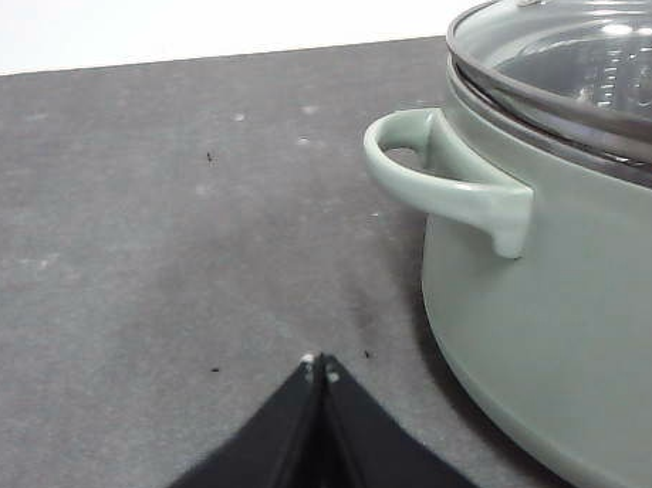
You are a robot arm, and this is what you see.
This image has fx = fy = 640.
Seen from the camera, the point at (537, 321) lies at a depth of 209 millimeters.
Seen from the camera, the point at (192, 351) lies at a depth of 317 millimeters.
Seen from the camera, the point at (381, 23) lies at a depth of 758 millimeters.
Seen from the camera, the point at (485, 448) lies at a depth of 260 millimeters.
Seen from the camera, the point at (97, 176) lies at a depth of 492 millimeters.
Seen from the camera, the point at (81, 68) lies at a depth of 733 millimeters.
